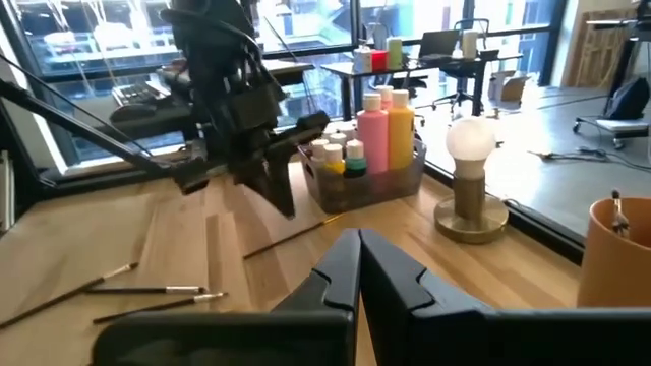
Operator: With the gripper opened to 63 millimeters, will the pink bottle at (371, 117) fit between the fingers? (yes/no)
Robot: Yes
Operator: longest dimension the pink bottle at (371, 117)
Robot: 125 millimeters
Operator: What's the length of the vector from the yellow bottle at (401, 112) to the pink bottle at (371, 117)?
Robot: 49 millimeters
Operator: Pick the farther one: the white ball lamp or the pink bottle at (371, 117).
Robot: The pink bottle
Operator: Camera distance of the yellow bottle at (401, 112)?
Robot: 520 millimeters
